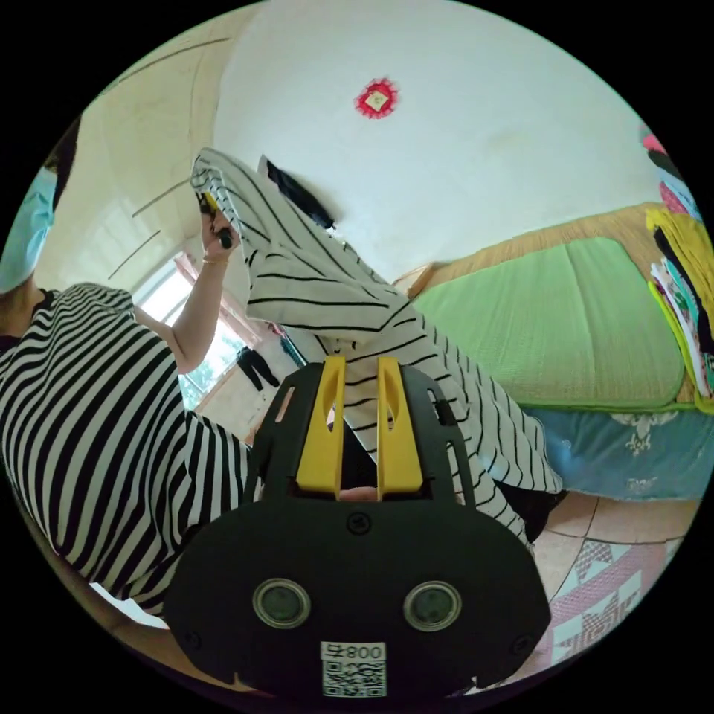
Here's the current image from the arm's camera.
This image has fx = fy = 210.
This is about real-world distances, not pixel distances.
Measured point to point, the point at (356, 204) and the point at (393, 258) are 2.9 ft apart.
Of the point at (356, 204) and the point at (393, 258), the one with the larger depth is the point at (393, 258).
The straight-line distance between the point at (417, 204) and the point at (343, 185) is 3.3 ft.
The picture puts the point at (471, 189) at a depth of 4.6 ft.
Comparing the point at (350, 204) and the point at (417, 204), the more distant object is the point at (350, 204).
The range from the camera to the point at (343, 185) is 6.8 ft.
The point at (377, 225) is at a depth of 7.8 ft.
